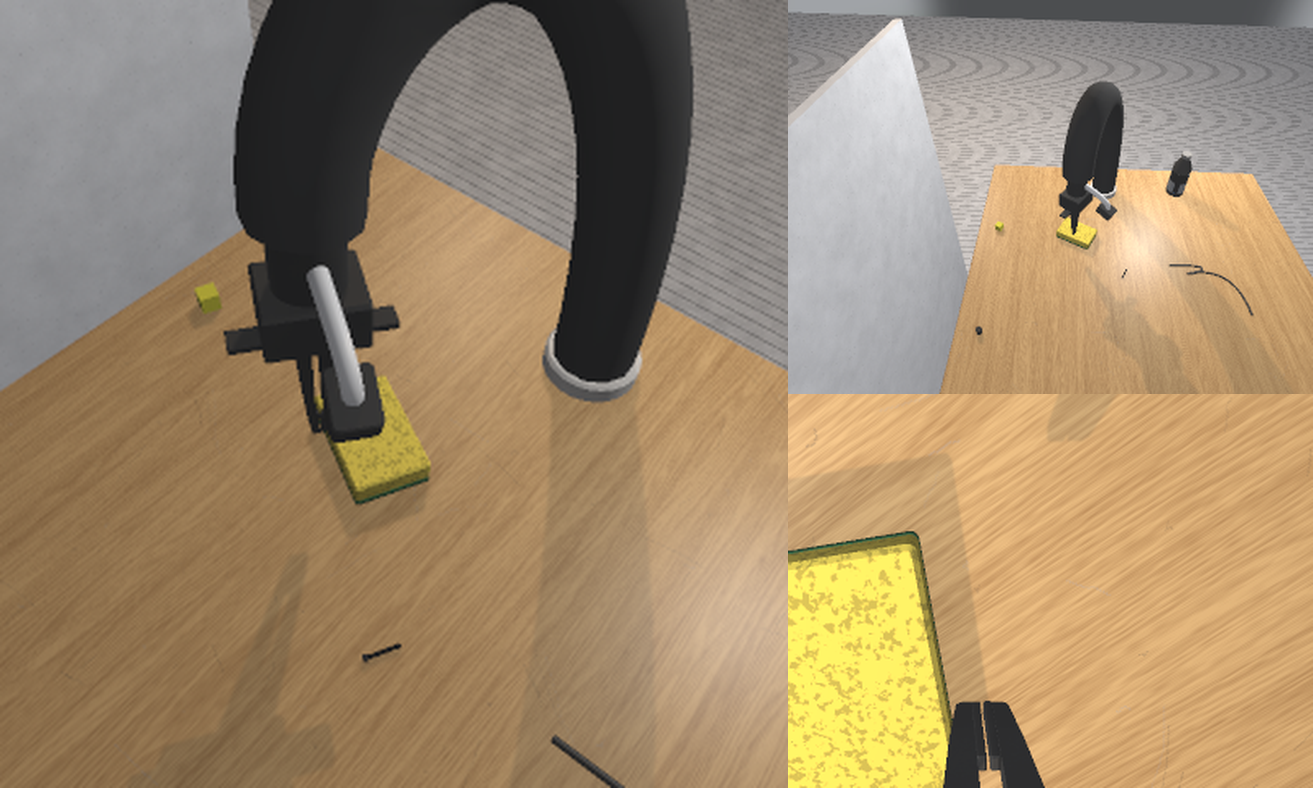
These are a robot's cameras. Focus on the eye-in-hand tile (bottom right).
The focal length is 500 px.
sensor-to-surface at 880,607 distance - 6.3 inches
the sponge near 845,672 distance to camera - 6.4 inches
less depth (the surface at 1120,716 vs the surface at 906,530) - The surface at 906,530
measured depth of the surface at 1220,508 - 8.0 inches
